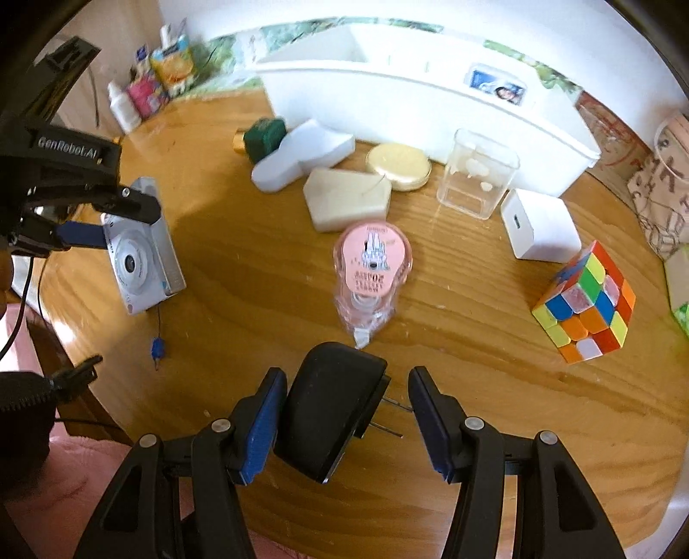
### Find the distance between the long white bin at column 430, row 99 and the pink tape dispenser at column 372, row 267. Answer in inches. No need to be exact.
around 6 in

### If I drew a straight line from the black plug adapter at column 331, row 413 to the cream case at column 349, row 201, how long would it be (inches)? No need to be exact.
around 5 in

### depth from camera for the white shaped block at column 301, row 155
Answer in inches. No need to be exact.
around 7 in

